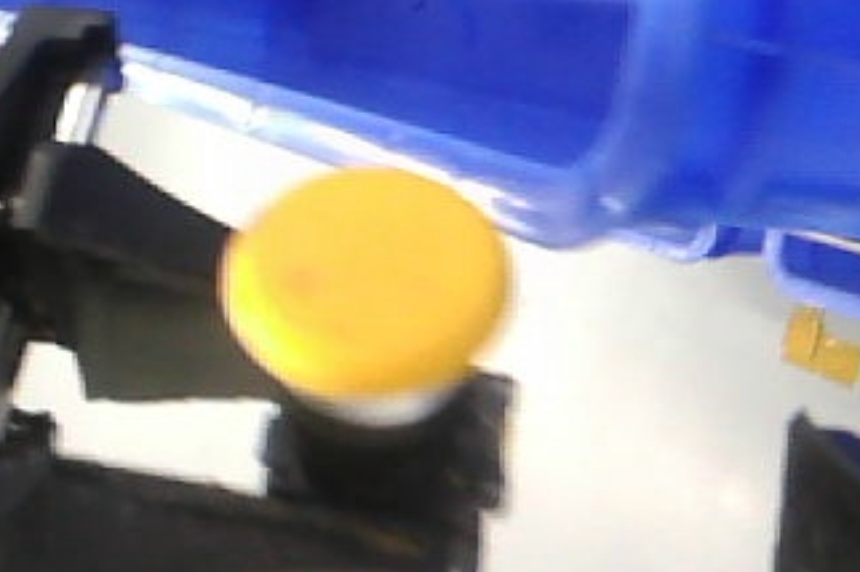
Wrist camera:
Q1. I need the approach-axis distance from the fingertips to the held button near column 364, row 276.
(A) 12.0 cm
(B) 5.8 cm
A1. B

